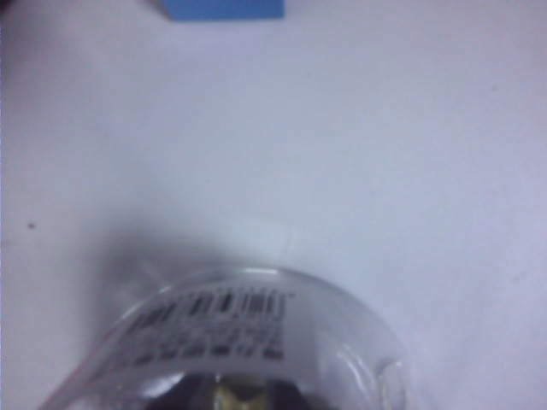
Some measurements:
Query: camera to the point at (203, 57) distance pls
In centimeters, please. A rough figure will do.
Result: 9 cm
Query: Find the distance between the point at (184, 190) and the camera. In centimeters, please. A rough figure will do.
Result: 10 cm
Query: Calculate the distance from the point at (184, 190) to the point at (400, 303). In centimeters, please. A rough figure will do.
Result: 6 cm
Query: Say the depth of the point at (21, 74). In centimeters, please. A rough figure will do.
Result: 9 cm
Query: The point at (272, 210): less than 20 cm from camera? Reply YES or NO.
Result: YES
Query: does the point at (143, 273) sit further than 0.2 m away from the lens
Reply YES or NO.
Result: NO
